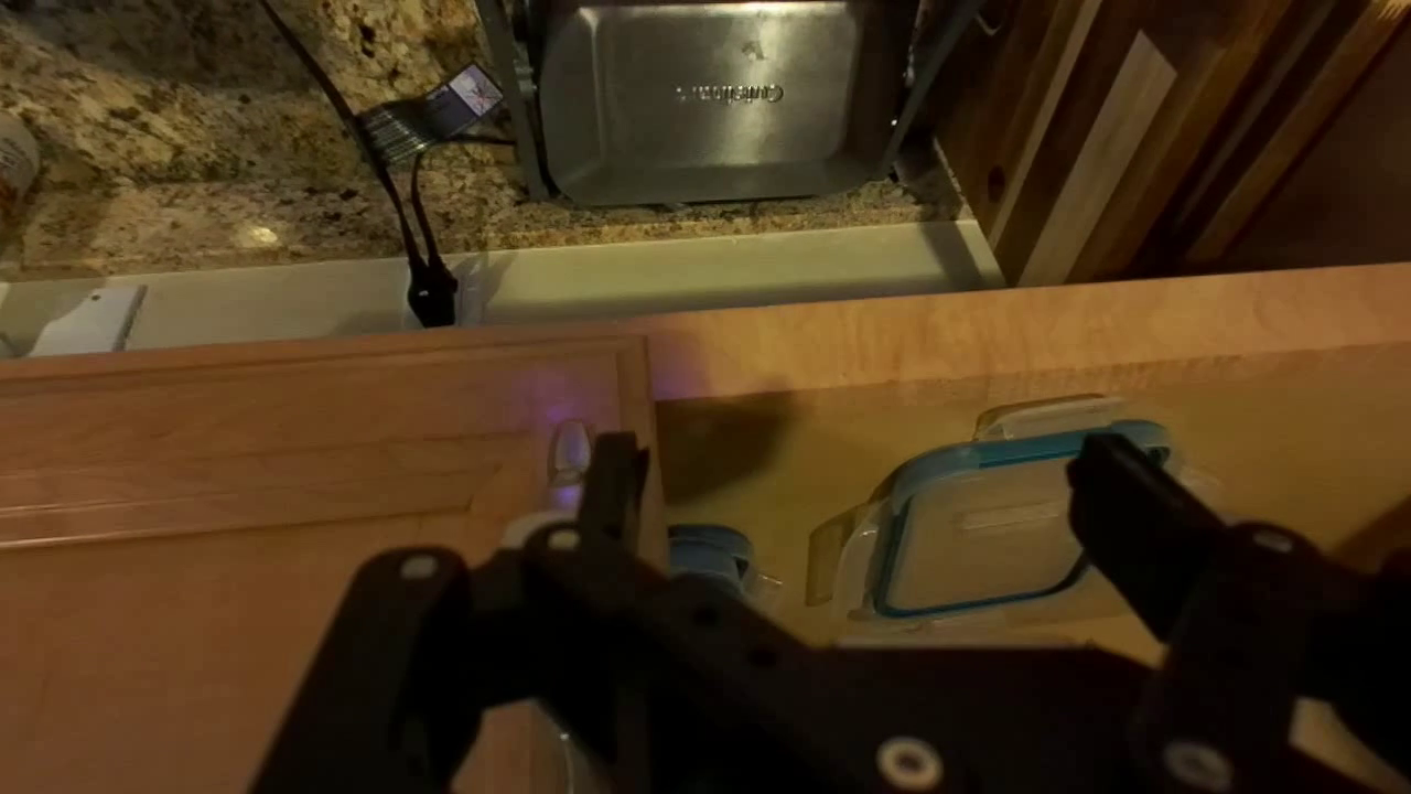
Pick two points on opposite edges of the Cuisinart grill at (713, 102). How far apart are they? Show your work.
True span ≈ 32.3 cm
Edge pixels: (506, 102), (921, 102)
Apparent span = 921 − 506 = 415 px
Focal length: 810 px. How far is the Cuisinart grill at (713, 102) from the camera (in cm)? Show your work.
Depth = focal length × true span / apparent span = 810 × 32.3 / 415 = 63.0 cm
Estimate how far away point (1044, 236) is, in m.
0.60
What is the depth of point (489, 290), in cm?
73.1
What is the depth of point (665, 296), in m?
0.74
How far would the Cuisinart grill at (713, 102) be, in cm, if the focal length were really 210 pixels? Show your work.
Depth = focal length × true span / apparent span = 210 × 32.3 / 415 = 16.3 cm
